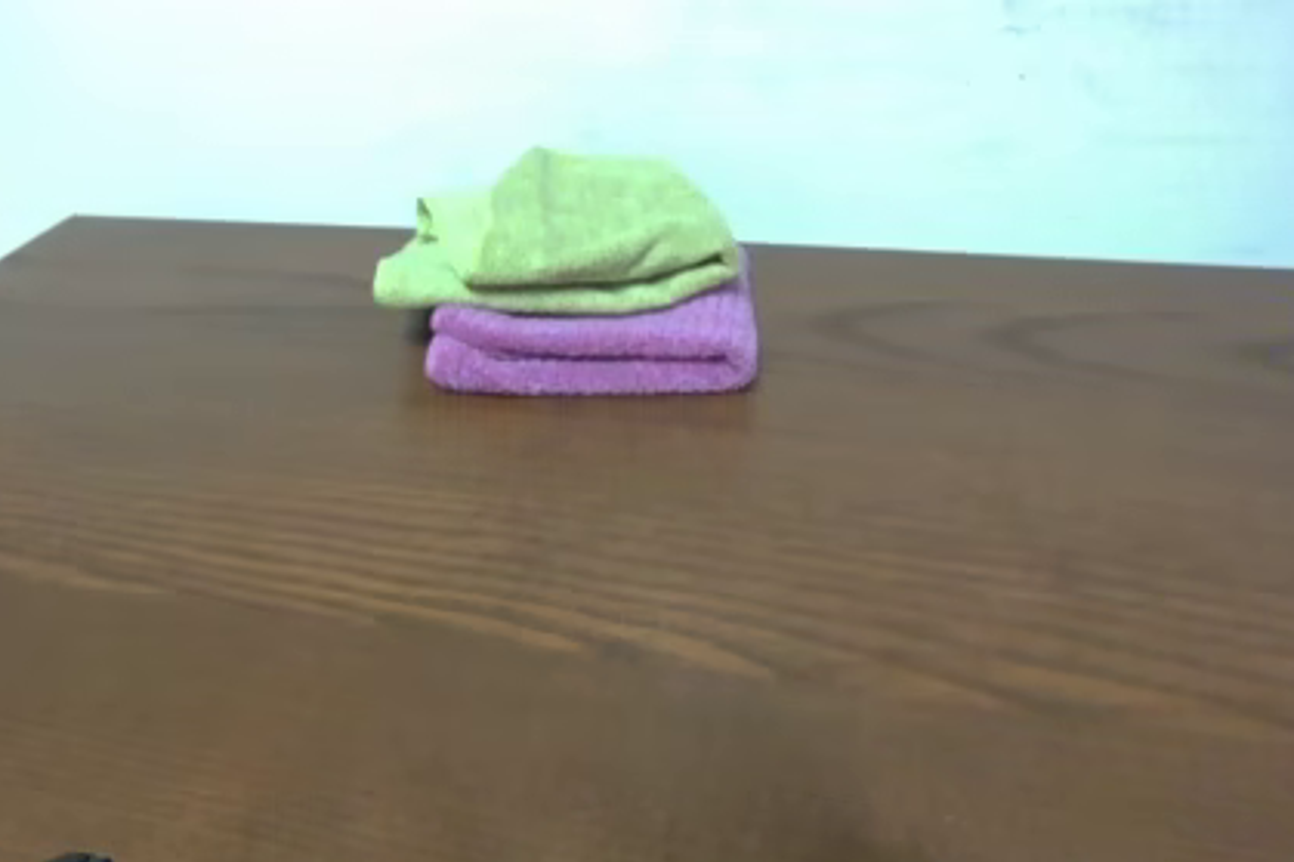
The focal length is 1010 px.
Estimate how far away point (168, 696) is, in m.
0.328
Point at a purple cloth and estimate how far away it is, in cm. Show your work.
Position in the image: (677, 350)
Edges: (427, 369), (755, 326)
Span in pixels = √((755 − 427)² + (369 − 326)²) = 331 px
Physical span ≈ 14.9 cm
Distance from the camera = focal length × physical span / span in pixels = 1010 × 14.9 / 331 = 45.5 cm
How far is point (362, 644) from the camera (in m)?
0.342
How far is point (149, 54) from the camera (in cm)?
62.1
